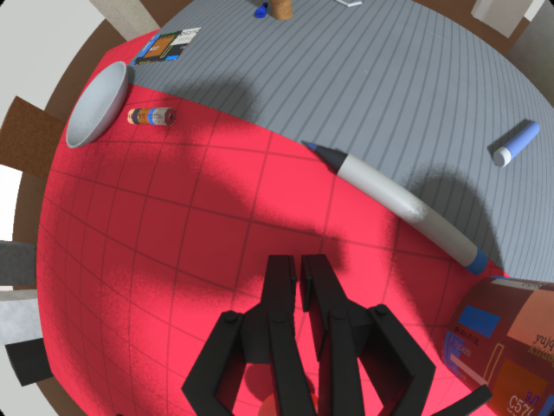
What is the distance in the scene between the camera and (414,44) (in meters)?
0.123

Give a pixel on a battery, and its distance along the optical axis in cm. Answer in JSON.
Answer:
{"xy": [152, 116], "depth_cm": 13.5}

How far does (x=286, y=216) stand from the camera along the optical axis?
12.0cm

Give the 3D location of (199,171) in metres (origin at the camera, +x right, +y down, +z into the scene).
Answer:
(-0.051, -0.024, 0.134)

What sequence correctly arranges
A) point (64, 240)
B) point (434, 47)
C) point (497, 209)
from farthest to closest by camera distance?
point (64, 240) → point (434, 47) → point (497, 209)

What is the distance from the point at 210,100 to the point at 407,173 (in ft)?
0.477

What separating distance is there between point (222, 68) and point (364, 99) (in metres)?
0.115

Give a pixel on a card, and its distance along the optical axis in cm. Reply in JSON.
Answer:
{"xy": [166, 46], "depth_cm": 17.0}

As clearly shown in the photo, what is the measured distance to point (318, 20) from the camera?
14.2 centimetres

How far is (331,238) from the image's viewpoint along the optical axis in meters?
0.113

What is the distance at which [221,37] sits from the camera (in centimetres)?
15.6

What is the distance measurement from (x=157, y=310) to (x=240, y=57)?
208 mm

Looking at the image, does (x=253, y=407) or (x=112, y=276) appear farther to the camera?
(x=112, y=276)

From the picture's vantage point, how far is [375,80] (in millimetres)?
123

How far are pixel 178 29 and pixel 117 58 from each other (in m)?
0.118

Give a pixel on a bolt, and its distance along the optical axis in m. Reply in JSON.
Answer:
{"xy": [261, 11], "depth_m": 0.144}

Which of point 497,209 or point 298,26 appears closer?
point 497,209

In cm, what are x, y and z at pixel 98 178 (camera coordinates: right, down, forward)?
(-17.4, -2.8, 15.5)

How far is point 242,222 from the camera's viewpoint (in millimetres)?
123

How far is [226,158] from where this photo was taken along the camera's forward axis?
0.132 m

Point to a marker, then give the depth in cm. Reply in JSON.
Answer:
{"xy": [404, 206], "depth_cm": 9.6}

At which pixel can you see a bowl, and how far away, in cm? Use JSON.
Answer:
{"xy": [98, 106], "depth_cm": 17.2}
